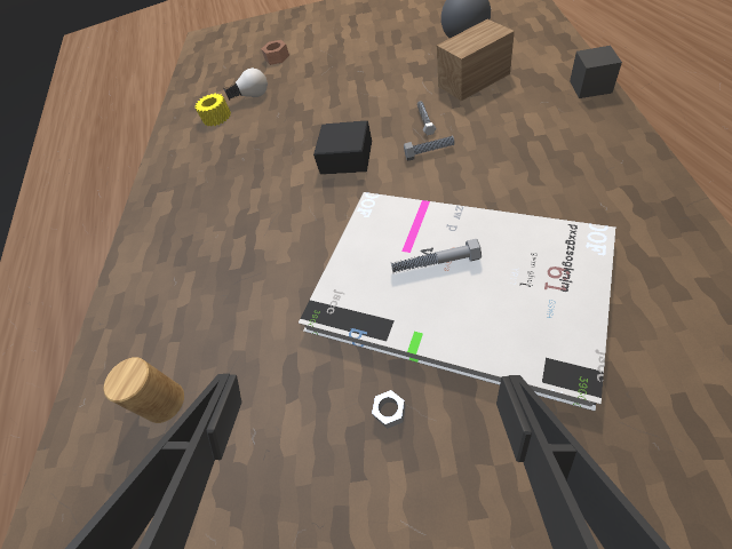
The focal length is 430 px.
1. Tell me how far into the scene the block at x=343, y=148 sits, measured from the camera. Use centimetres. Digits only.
34.0
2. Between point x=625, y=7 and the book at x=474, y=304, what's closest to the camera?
book at x=474, y=304
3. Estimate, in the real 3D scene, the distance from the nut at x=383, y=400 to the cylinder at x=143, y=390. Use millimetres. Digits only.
129
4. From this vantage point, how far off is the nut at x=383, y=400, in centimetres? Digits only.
23.5
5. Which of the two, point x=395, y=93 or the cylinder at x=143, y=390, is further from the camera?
point x=395, y=93
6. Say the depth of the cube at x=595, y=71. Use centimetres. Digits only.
34.0
